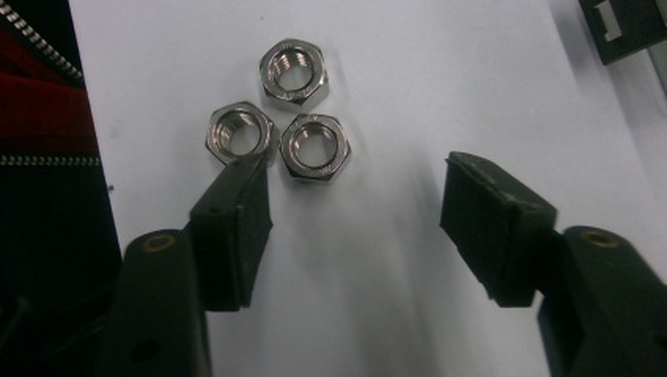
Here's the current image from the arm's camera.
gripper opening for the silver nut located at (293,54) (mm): 21
